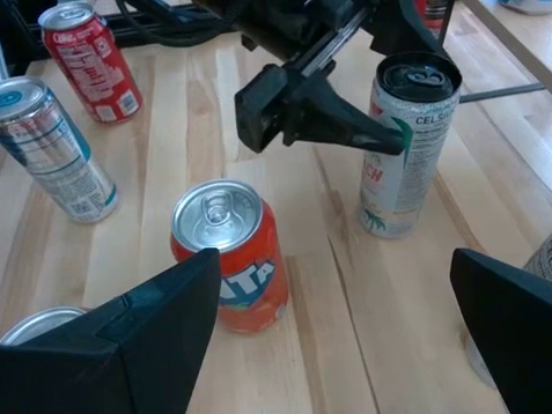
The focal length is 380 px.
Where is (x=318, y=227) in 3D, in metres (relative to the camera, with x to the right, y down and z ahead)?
(0.042, 0.019, 0.357)

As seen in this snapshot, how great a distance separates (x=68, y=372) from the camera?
5.0 centimetres

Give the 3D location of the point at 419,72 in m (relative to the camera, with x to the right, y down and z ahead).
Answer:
(0.093, -0.087, 0.233)

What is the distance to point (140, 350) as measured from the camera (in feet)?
0.218

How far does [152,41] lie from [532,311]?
639mm

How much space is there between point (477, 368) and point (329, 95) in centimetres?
22.0

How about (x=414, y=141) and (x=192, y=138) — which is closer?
(x=414, y=141)

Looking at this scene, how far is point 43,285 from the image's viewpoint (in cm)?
35.4

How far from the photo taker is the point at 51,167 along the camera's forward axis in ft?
1.084

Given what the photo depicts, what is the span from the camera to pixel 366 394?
265 millimetres

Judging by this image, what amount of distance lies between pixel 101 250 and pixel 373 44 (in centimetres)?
30.5

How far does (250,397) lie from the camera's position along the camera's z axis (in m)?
0.275

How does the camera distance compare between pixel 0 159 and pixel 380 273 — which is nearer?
pixel 380 273

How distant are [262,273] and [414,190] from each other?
0.136m

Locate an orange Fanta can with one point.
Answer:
(226,259)

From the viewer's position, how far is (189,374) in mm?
87

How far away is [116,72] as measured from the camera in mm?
437

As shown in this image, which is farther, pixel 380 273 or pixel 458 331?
pixel 380 273
